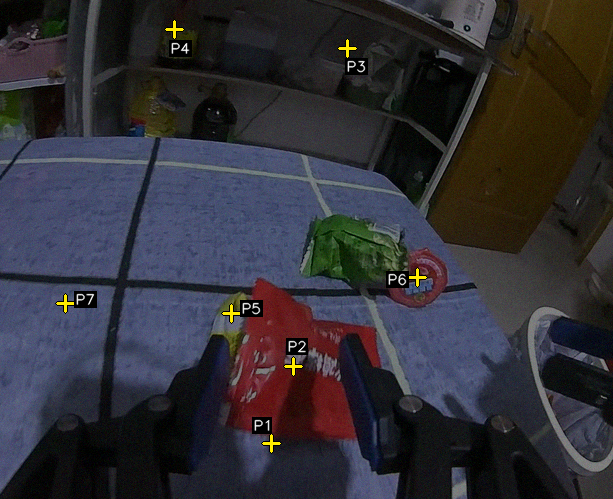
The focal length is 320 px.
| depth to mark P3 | 39.7 in |
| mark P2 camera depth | 5.5 in |
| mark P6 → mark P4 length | 37.3 in |
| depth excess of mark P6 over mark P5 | 2.7 in |
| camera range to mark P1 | 5.1 in |
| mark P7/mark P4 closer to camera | mark P7 |
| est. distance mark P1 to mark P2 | 1.6 in |
